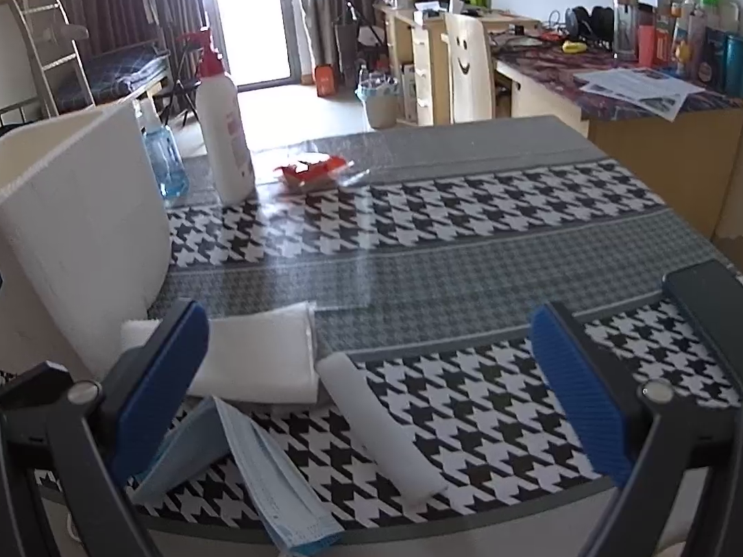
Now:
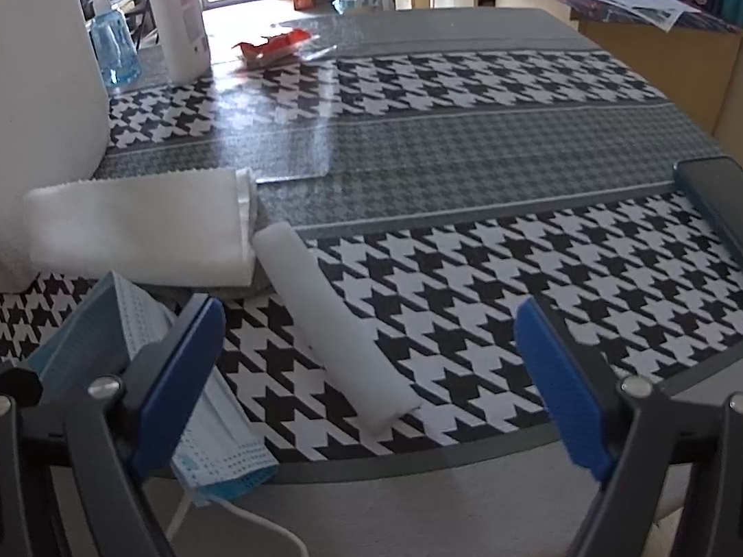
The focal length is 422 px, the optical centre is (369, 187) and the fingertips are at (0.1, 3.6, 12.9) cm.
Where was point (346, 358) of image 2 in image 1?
[391, 454]
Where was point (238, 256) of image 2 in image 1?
[308, 382]
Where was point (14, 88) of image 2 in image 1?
[94, 225]
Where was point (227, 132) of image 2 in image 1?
[279, 260]
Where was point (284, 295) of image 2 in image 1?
[342, 408]
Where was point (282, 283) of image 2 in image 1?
[340, 400]
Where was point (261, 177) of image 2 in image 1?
[314, 306]
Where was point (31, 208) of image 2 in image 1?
[129, 338]
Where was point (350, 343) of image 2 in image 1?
[394, 443]
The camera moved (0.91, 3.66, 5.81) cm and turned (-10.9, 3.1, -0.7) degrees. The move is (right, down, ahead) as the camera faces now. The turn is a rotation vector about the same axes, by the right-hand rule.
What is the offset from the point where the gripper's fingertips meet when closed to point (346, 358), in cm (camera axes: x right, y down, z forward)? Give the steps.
In image 1: (391, 454)
Lens distortion: too large to triangulate
Depth by eye ≈ 15.4 cm
Right of the camera ≈ -0.9 cm
Down from the camera ≈ 6.6 cm
Offset = (right, down, depth) - fingertips = (-0.9, 6.6, 15.4) - (0.1, 3.6, 12.9) = (-1.0, 3.0, 2.5) cm
If I closed now, would that point be between the fingertips? no
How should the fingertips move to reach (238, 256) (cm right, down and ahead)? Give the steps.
In image 1: (308, 382)
Lens distortion: significant, but it mostly cancels in the depth
With the camera's turn undone = (308, 382) rotated by (10.9, -3.1, 0.7) degrees = (287, 292)
Disparity in x = 287 - 238 = 49 px
Pixels from centre = 287 - 369 = -82 px
Depth = (focal length × move right - pixels from centre × move ahead) / disparity = (422 × 0.91 - (-82) × 5.81) / 49 = (384.02 - (-476.42)) / 49 = 860.44 / 49 = 17.6 cm
Right of the camera ≈ -5.7 cm
Down from the camera ≈ 3.0 cm
Offset = (right, down, depth) - fingertips = (-5.7, 3.0, 17.6) - (0.1, 3.6, 12.9) = (-5.8, -0.6, 4.7) cm
If I closed now, would that point be between the fingertips? no
